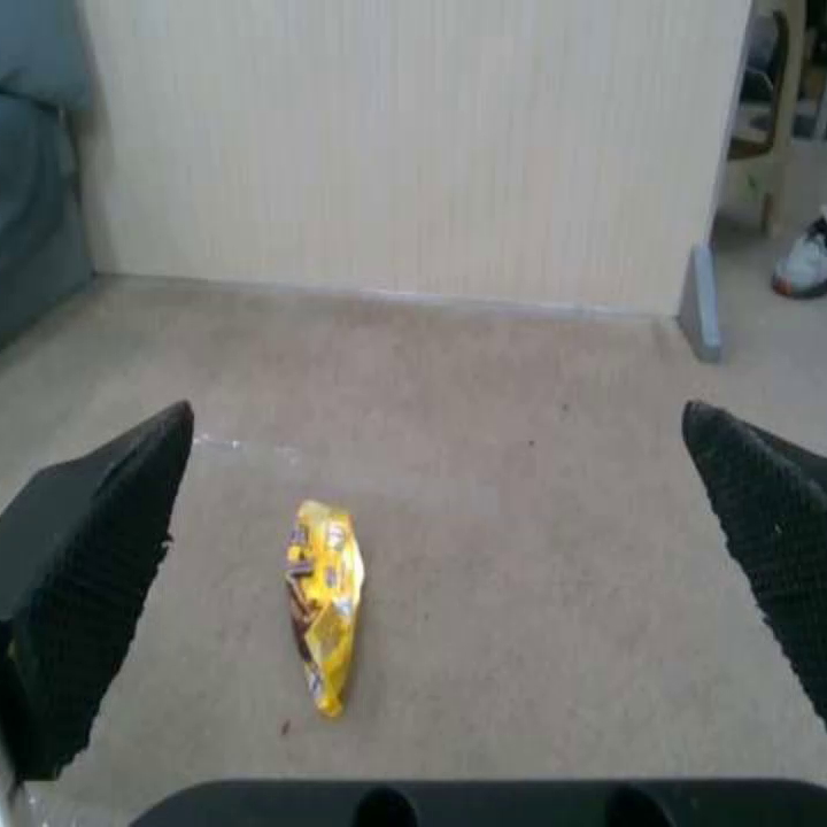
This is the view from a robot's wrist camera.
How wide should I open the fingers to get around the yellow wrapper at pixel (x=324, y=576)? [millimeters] About 66 millimeters
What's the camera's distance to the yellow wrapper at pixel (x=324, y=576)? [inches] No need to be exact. About 22 inches
